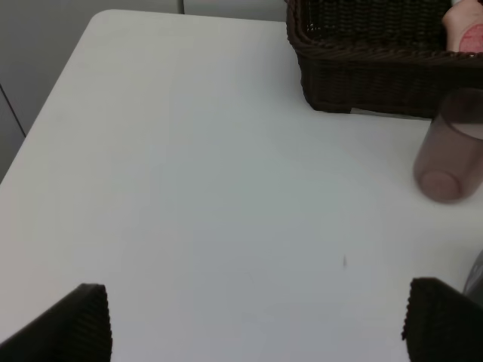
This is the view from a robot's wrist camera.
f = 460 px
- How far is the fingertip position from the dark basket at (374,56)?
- I estimate 37.8 centimeters.
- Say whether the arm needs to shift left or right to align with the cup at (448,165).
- That's right.
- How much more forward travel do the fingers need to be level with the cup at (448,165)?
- Something like 28.8 centimeters.
